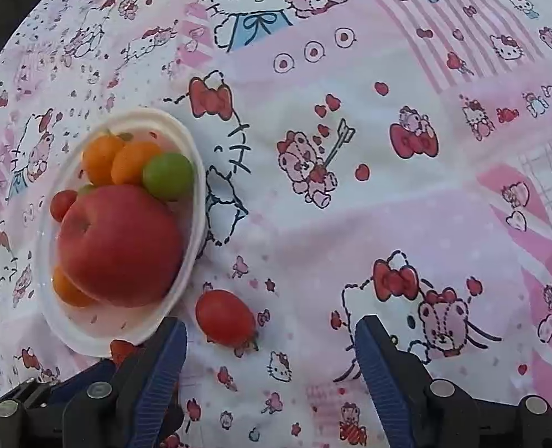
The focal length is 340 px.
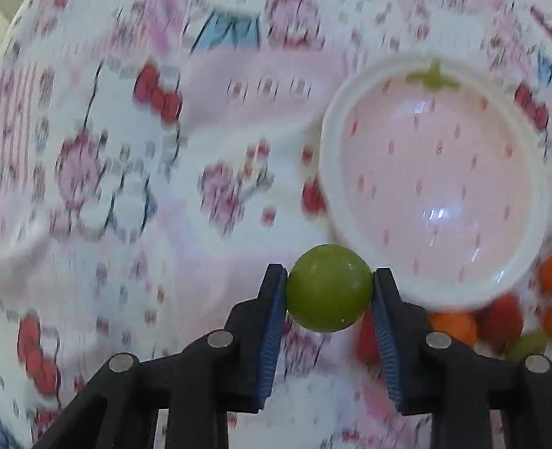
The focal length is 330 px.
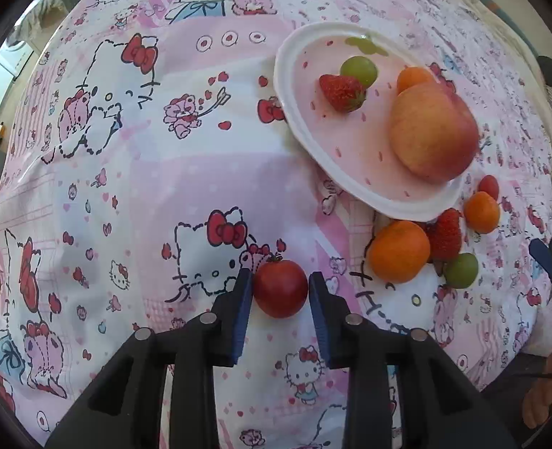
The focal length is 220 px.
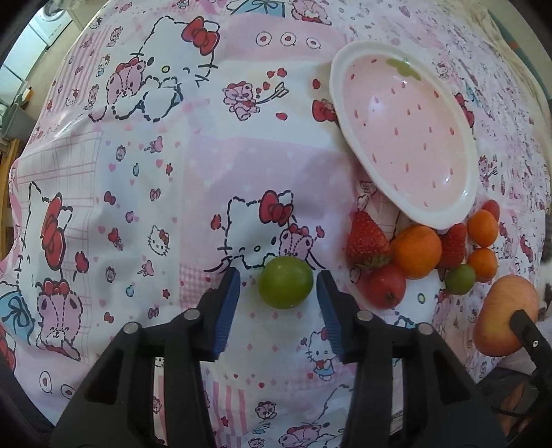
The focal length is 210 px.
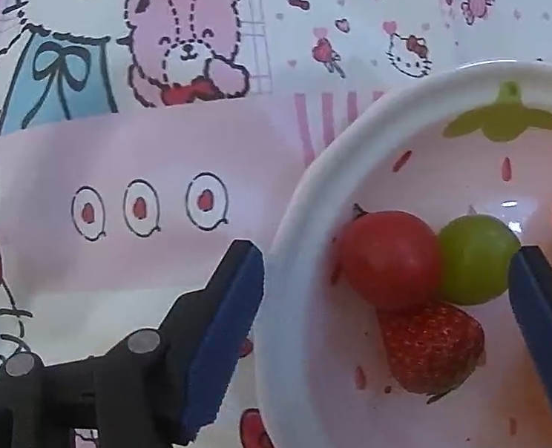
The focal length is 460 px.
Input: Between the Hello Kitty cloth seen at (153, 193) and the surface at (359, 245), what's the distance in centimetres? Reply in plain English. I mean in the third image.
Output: Estimated: 13.7 cm.
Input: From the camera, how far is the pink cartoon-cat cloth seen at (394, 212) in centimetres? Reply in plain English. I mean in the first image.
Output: 16.5 cm.
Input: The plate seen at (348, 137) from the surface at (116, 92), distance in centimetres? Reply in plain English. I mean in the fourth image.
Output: Approximately 18.9 cm.
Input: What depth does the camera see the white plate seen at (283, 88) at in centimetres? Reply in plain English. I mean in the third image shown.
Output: Around 12.6 cm.
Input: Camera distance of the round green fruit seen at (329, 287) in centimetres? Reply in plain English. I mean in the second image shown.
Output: 11.3 cm or so.
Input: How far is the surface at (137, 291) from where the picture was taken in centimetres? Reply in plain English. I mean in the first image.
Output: Estimated at 19.0 cm.
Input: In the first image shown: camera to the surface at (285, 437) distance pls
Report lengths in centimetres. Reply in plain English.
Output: 15.6 cm, roughly.
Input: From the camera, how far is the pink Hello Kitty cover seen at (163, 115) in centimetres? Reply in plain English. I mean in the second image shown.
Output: I'd estimate 21.7 cm.
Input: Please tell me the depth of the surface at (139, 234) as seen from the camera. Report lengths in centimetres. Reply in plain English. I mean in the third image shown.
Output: 11.0 cm, roughly.
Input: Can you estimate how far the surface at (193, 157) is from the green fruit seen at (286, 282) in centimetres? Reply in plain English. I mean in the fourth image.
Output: Close to 9.1 cm.
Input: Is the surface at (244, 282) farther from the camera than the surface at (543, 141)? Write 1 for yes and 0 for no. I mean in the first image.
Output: 1
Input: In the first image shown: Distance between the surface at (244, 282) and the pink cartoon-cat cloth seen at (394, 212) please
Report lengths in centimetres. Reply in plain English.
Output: About 9.2 cm.
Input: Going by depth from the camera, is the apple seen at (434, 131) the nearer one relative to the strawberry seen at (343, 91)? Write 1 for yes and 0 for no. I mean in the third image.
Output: 1
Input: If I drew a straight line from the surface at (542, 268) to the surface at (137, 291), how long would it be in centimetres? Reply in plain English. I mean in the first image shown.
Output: Around 21.6 cm, point to point.
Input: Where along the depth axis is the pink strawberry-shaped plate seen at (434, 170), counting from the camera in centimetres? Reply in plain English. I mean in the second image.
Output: 23.6 cm.
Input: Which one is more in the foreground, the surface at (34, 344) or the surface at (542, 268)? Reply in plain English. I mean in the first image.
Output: That's the surface at (542, 268).
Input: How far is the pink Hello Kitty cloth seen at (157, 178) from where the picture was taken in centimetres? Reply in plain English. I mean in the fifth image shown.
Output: 14.9 cm from the camera.
